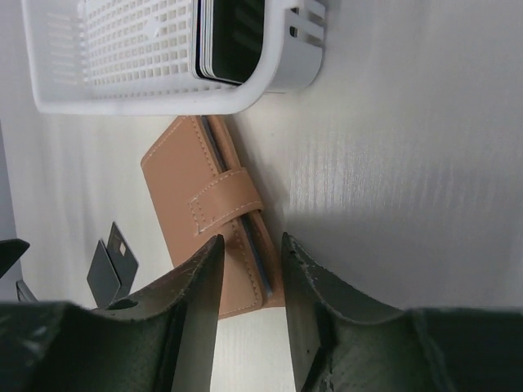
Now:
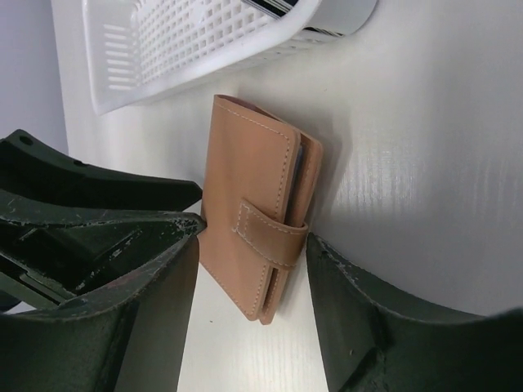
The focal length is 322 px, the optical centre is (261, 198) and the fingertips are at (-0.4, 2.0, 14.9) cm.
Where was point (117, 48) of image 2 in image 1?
[61, 39]
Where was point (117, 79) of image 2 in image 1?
[61, 72]
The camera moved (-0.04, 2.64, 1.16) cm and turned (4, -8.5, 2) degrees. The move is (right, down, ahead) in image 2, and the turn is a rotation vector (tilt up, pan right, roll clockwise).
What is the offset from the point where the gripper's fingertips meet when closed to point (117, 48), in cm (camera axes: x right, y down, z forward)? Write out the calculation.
Match in image 1: (61, 39)
Lens distortion: small
Without the rotation = (61, 39) rotated by (-4, 8.5, -2) degrees = (122, 82)
Shift in y = 82 − 48 = 34 px
Pixels from centre = 82 − 198 = -116 px
Depth = (focal length × move down − pixels from centre × move ahead) / shift = (322 × 2.64 − (-116) × 1.16) / 34 = (850.08 − (-134.56)) / 34 = 984.64 / 34 = 29.0 cm
Right of the camera ≈ -13.2 cm
Down from the camera ≈ -13.7 cm
From the fingertips = (right, down, depth) − fingertips = (-13.2, -13.7, 29.0) − (-0.4, 2.0, 14.9) = (-12.8, -15.7, 14.1) cm
Between the fingers? no
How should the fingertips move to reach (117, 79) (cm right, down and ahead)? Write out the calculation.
Match in image 1: (61, 72)
Lens distortion: small
Without the rotation = (61, 72) rotated by (-4, 8.5, -2) degrees = (122, 111)
Shift in y = 111 − 79 = 32 px
Pixels from centre = 111 − 198 = -87 px
Depth = (focal length × move down − pixels from centre × move ahead) / shift = (322 × 2.64 − (-87) × 1.16) / 32 = (850.08 − (-100.92)) / 32 = 951 / 32 = 29.7 cm
Right of the camera ≈ -13.5 cm
Down from the camera ≈ -11.2 cm
From the fingertips = (right, down, depth) − fingertips = (-13.5, -11.2, 29.7) − (-0.4, 2.0, 14.9) = (-13.1, -13.2, 14.8) cm
Between the fingers? no
